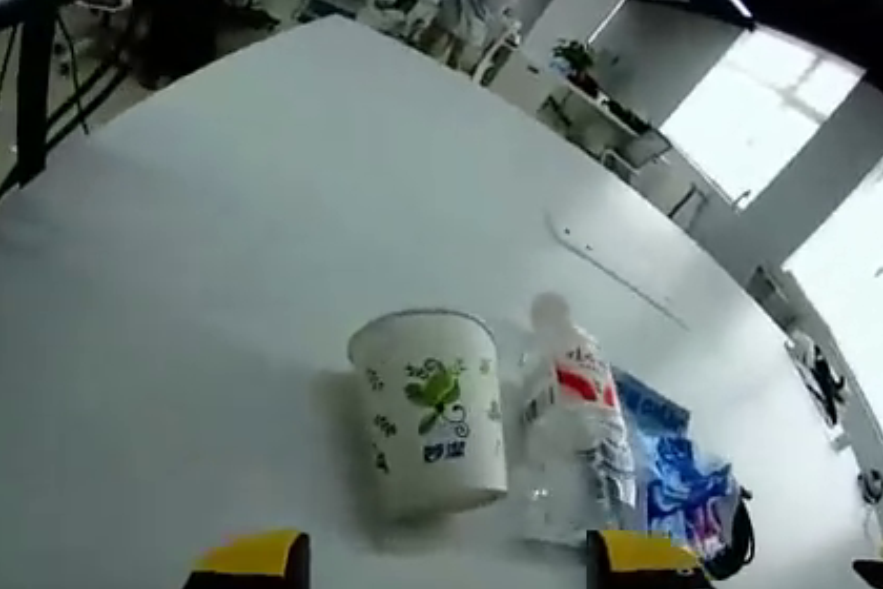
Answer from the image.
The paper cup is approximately 5.9 cm in width.
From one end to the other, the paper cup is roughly 8.7 cm.
